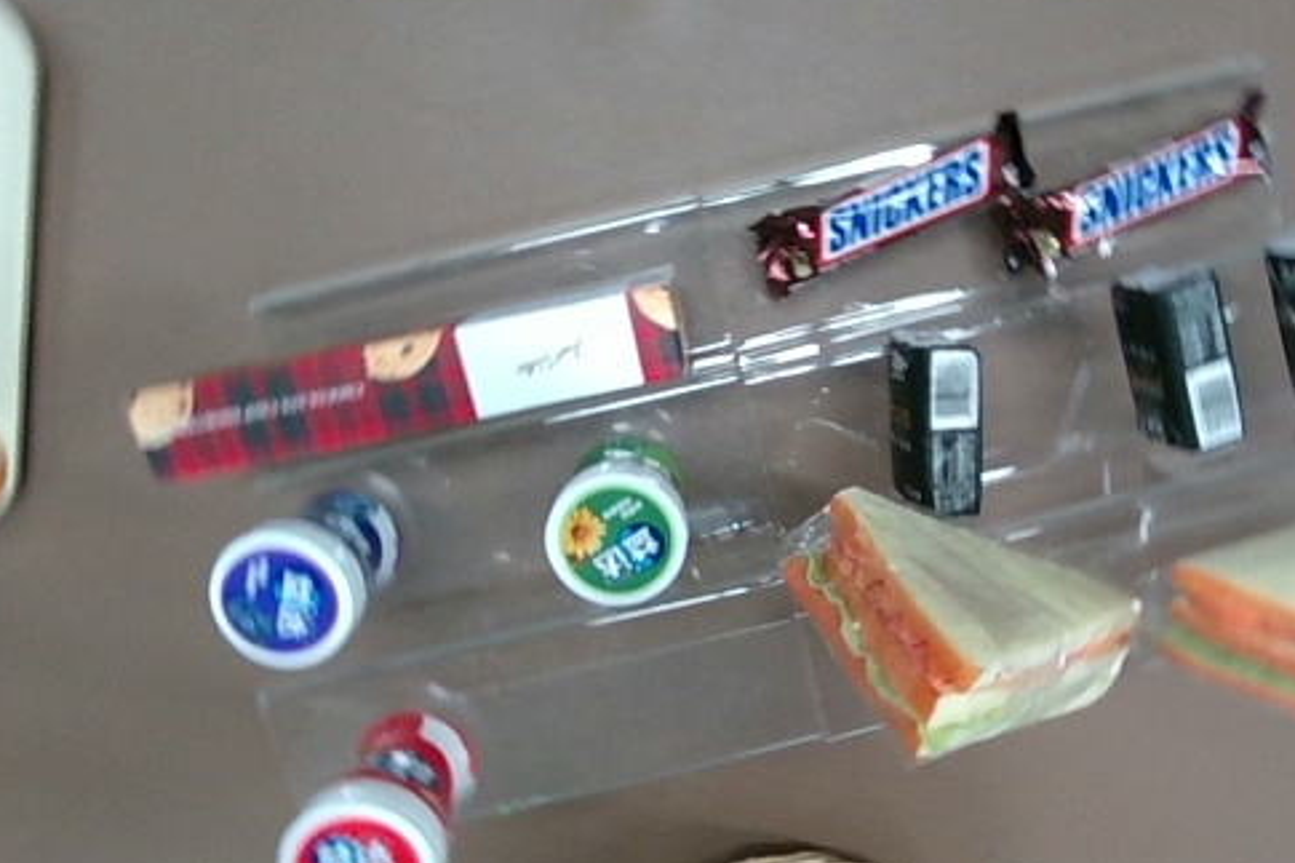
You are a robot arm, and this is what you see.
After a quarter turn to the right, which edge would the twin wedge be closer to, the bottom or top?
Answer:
bottom
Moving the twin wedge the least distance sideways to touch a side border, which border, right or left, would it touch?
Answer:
right
